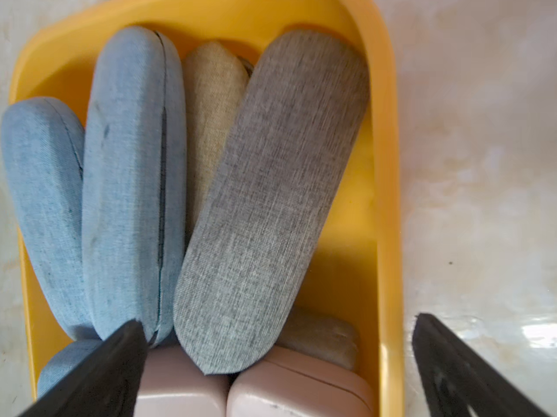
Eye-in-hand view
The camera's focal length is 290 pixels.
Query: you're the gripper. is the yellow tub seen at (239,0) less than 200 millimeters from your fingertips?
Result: Yep
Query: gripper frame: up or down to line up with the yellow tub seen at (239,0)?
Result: Up
